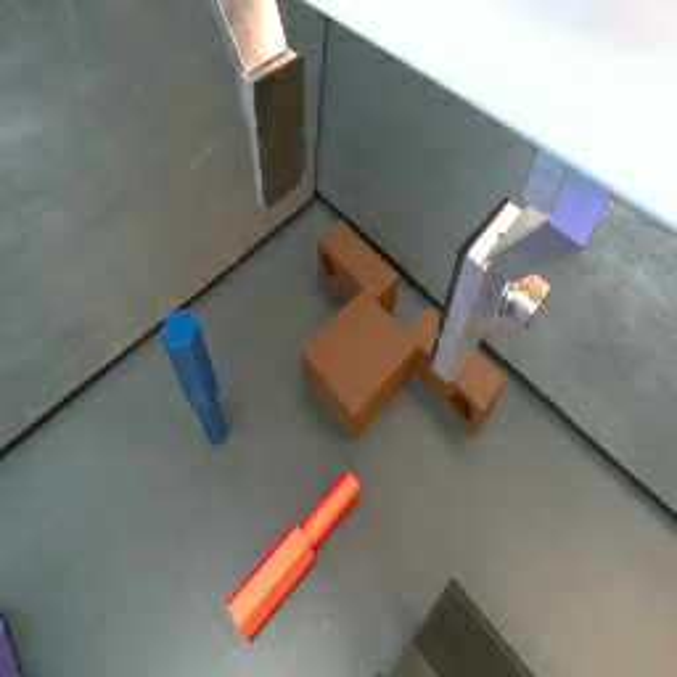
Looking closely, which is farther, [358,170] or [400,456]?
[358,170]

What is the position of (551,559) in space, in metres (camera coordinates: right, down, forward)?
(0.149, 0.110, 0.276)

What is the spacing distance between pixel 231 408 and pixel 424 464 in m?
0.152

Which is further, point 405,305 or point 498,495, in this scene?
point 405,305

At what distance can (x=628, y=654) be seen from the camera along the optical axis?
0.251 metres

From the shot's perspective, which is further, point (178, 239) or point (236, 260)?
point (236, 260)

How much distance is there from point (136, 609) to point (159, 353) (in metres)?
0.153

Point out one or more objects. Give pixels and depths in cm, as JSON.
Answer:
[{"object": "blue peg", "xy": [197, 374], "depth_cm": 25.0}]

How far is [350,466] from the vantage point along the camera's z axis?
1.006ft

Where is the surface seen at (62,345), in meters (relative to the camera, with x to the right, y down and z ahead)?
(-0.210, 0.002, 0.321)

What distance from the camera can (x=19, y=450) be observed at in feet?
1.021

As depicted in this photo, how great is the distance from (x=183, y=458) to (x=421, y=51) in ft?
0.936

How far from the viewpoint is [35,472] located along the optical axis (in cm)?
30.3

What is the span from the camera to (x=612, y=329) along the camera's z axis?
303 mm

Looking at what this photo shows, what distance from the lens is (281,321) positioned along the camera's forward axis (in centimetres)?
36.9

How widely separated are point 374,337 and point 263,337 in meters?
0.100

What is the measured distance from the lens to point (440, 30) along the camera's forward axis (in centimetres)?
7.2

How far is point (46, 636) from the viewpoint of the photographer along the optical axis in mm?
255
